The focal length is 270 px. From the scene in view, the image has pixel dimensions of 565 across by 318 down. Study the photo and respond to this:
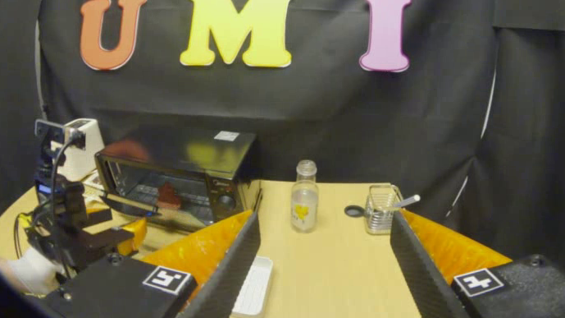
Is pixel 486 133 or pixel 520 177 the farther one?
pixel 486 133

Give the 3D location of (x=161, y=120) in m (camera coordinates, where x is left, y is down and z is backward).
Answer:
(0.426, -0.133, -0.845)

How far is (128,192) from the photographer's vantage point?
57.2cm

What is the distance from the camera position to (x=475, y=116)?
0.761 meters

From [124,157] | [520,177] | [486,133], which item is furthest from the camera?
[486,133]

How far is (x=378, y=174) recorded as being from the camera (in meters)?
0.901

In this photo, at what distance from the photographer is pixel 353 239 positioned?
21.65 inches

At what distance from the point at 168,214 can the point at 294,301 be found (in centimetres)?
34.7

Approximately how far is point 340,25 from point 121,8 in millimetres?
794

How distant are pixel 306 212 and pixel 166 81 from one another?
645mm

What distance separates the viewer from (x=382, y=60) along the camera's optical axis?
719 millimetres

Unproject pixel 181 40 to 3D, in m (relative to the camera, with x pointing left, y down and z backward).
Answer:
(0.345, -0.411, -0.730)

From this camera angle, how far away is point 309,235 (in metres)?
0.568

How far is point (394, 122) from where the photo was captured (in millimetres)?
810

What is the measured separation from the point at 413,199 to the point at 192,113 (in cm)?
71.7

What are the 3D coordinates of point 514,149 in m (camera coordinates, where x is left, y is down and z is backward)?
(-0.744, 0.005, -0.612)

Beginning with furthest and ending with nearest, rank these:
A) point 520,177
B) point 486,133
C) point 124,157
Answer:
point 486,133 → point 520,177 → point 124,157

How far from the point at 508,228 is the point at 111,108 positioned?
1493 millimetres

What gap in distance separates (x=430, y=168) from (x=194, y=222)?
817 millimetres

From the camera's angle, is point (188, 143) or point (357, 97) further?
point (357, 97)

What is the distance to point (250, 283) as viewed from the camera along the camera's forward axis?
42.8cm

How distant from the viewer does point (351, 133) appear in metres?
0.838
